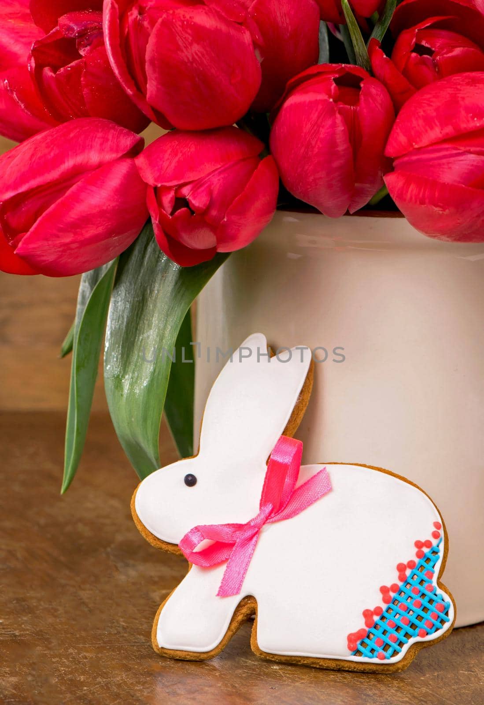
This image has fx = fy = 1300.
Does the red tulip at column 332, row 137 or the green tulip leaf at column 146, row 341 sit farther from the camera? Answer in a sentence.
Between the red tulip at column 332, row 137 and the green tulip leaf at column 146, row 341, the more distant from the lens is the green tulip leaf.
Work out how far the pink satin ribbon bow at column 269, row 513 is from the camera's viewpoint. Answer in a sentence.
The estimated depth of the pink satin ribbon bow at column 269, row 513 from the camera is 0.495 meters.
The tulip petal at column 371, row 141 is less than 0.3 meters from camera, true?
No
Please report the distance between the lens and the surface at column 69, row 64. Answer in a sentence.
Measured from the camera, the surface at column 69, row 64 is 0.477 meters away.
Give the 3D distance separating the bunny-shaped gingerbread cookie at column 306, row 554 and the tulip petal at column 371, row 141. Answer in a sentence.
In the real scene, the bunny-shaped gingerbread cookie at column 306, row 554 and the tulip petal at column 371, row 141 are separated by 0.155 meters, point to point.
please estimate depth for the bunny-shaped gingerbread cookie at column 306, row 554
Answer in a sentence.
The estimated depth of the bunny-shaped gingerbread cookie at column 306, row 554 from the camera is 0.488 meters.
